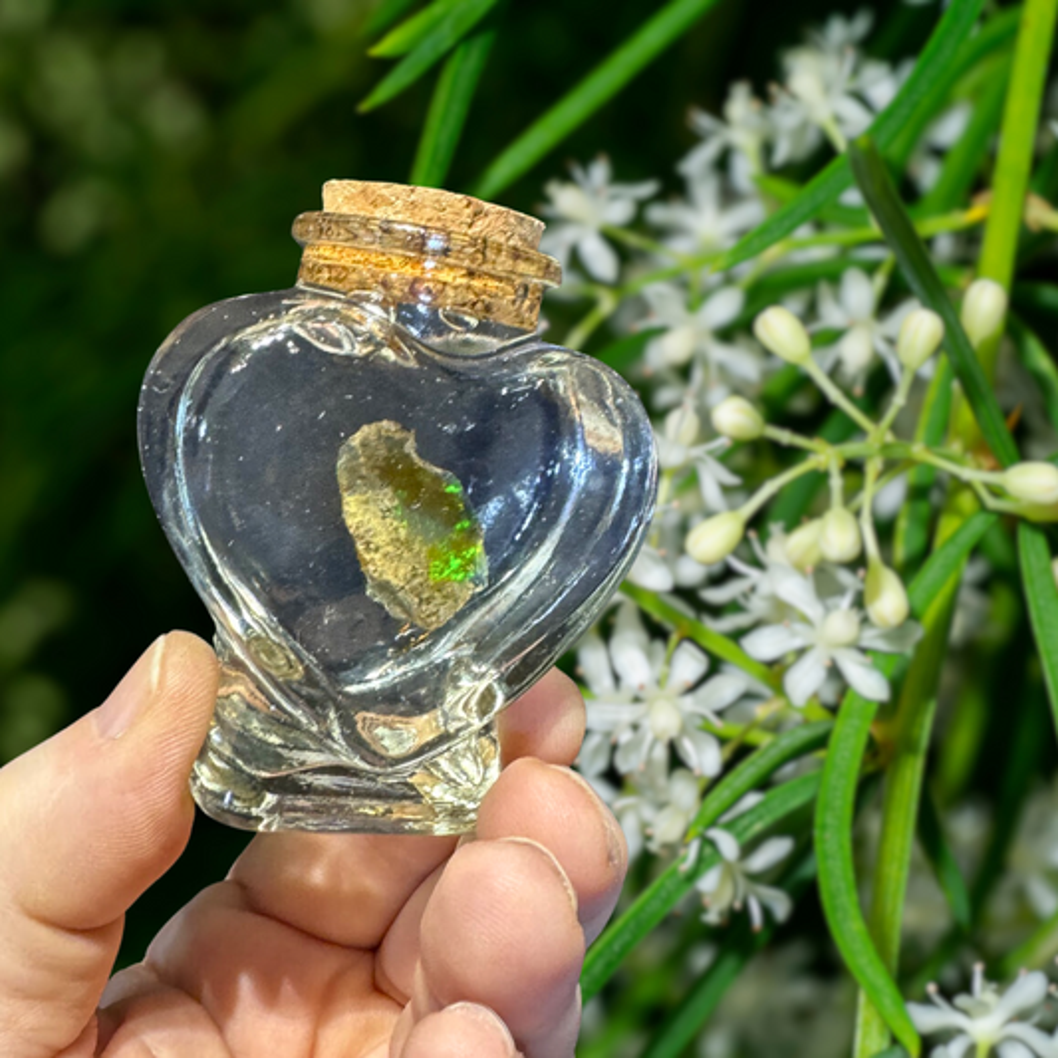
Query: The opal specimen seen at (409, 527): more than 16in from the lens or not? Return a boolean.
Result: False
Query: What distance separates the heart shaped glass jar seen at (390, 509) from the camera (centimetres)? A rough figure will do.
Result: Roughly 19cm.
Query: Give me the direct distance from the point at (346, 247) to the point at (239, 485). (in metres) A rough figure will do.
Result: Roughly 0.02m.
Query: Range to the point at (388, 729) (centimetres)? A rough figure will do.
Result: Roughly 20cm.
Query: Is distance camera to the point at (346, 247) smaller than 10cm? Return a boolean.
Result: False
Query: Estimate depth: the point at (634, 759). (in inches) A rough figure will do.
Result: Roughly 9in.
